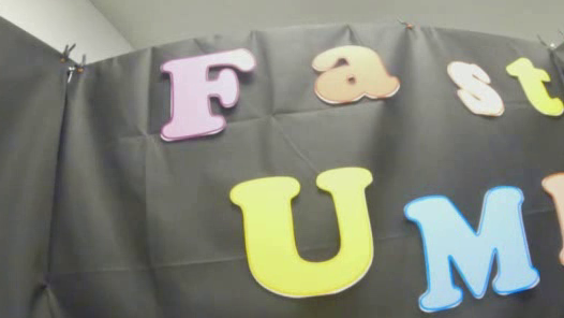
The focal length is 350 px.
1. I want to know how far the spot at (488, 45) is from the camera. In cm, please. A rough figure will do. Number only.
114
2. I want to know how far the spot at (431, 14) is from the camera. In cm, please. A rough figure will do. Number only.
260
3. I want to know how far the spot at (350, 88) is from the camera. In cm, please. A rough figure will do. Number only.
101
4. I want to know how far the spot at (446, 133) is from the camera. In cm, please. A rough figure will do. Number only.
93
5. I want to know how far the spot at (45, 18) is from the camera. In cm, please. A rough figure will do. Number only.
168
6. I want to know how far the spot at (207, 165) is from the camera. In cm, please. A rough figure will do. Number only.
91
